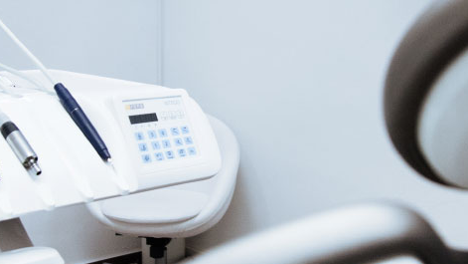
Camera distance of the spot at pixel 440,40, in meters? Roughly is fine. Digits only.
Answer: 0.74
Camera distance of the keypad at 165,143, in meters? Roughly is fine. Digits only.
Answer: 1.62
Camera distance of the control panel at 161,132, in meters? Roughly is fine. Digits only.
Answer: 1.63
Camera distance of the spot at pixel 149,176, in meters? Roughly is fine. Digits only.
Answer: 1.56
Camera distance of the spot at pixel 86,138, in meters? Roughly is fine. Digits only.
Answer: 1.54
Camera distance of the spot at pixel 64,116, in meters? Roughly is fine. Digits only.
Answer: 1.56
